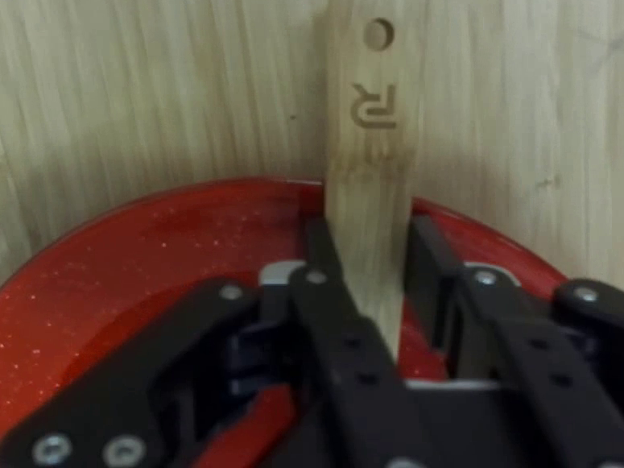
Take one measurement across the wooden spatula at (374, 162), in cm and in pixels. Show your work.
Real size ≈ 2.3 cm
Edges: (326, 160), (415, 165)
Size in the image = √((415 − 326)² + (165 − 160)²) = 89 px
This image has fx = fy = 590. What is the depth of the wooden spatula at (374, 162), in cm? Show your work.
Distance = focal length × real size ÷ size in the image = 590 × 2.3 ÷ 89 = 15.2 cm
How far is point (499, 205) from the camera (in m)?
0.191
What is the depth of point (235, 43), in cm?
18.8
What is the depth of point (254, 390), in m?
0.122
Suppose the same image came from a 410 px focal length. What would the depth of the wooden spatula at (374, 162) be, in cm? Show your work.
Distance = focal length × real size ÷ size in the image = 410 × 2.3 ÷ 89 = 10.6 cm
